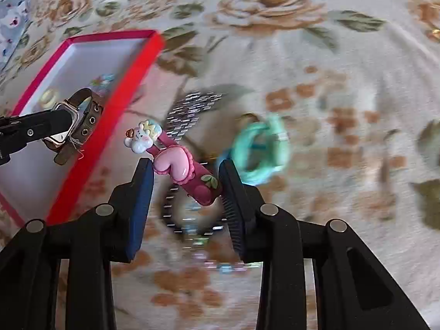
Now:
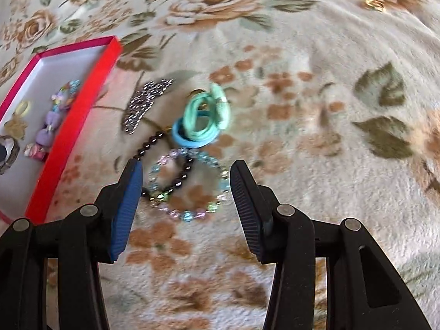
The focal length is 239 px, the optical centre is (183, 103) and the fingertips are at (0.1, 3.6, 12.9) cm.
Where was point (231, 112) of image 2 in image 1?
[287, 150]
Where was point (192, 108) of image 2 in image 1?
[244, 140]
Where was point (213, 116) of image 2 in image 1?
[267, 153]
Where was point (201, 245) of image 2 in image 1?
[234, 300]
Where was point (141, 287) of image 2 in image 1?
[163, 328]
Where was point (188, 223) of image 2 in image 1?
[225, 275]
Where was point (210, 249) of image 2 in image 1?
[243, 304]
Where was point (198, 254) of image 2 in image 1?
[229, 308]
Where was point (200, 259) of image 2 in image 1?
[230, 313]
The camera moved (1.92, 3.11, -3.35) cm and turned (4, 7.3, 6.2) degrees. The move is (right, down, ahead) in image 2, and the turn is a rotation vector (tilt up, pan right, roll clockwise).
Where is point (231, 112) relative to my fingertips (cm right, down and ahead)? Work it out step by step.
In image 1: (287, 150)
Lens distortion: large, but it has little effect on this depth
Corrected for the turn = (287, 150) rotated by (-4, -7.3, -6.2) degrees = (259, 155)
Shift in y = 155 - 112 = 43 px
Pixels from centre = 155 - 103 = 52 px
Depth = (focal length * move down - pixels from centre * move ahead) / shift = (239 * 3.11 - 52 * (-3.35)) / 43 = (743.29 - (-174.2)) / 43 = 917.49 / 43 = 21.3 cm
Right of the camera = (x - centre x) * depth / focal length = (231 - 183) * 21.3 / 239 = 4.3 cm
Down from the camera = (y - centre y) * depth / focal length = (112 - 103) * 21.3 / 239 = 0.8 cm
From the fingertips = (right, down, depth) - fingertips = (4.3, 0.8, 21.3) - (0.1, 3.6, 12.9) = (4.2, -2.8, 8.4) cm
Would closing now pinch that exact spot? no
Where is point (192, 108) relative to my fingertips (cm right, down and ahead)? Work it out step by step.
In image 1: (244, 140)
Lens distortion: small
Corrected for the turn = (244, 140) rotated by (-4, -7.3, -6.2) degrees = (217, 151)
Shift in y = 151 - 108 = 43 px
Pixels from centre = 151 - 103 = 48 px
Depth = (focal length * move down - pixels from centre * move ahead) / shift = (239 * 3.11 - 48 * (-3.35)) / 43 = (743.29 - (-160.8)) / 43 = 904.09 / 43 = 21.0 cm
Right of the camera = (x - centre x) * depth / focal length = (192 - 183) * 21.0 / 239 = 0.8 cm
Down from the camera = (y - centre y) * depth / focal length = (108 - 103) * 21.0 / 239 = 0.4 cm
From the fingertips = (right, down, depth) - fingertips = (0.8, 0.4, 21.0) - (0.1, 3.6, 12.9) = (0.7, -3.2, 8.1) cm
Would closing now pinch that exact spot? no
